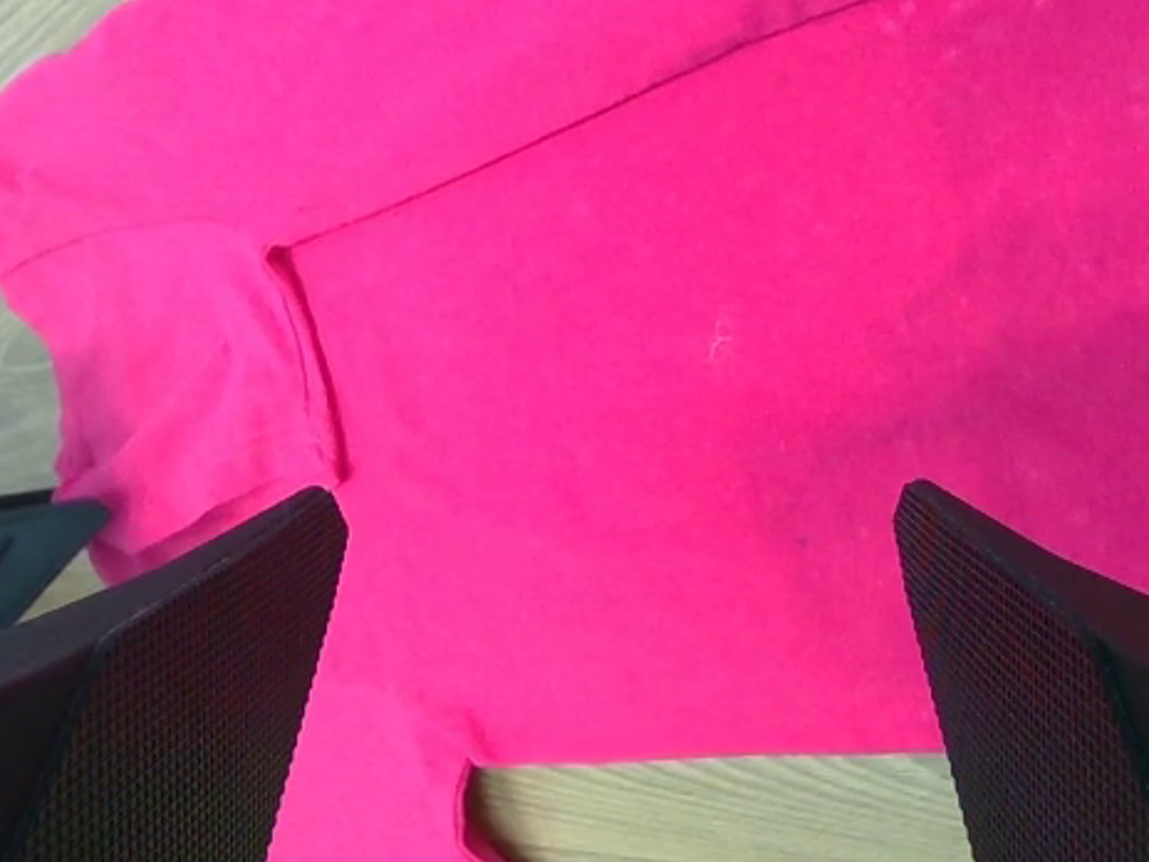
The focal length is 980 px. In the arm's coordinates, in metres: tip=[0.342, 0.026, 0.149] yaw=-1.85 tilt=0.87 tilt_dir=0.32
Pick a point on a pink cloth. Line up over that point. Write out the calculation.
Pink cloth: at (625, 174)
Going straight down, the gripper lands at: (903, 372)
Gap right in the picture ≈ -0.085 m
Gap up in the picture ≈ 0.052 m
Picture right, in the arm's axes = (cos(yaw), sin(yaw)) = (cos(-1.85), sin(-1.85)) = (-0.276, -0.961)
Picture up, in the arm's axes = (-sin(yaw), cos(yaw)) = (0.961, -0.276)
Move = gap right × picture right + gap up × picture up = -0.085 × (-0.276, -0.961) + 0.052 × (0.961, -0.276) = (0.073, 0.067) m
Target = tip + move = (0.342, 0.026) + (0.073, 0.067) = (0.415, 0.093) m
Distance to move = √(0.073² + 0.067²) = 0.099 m
Lined up before moving (within 0.02 m)? 0.099 ≥ 0.02, so no
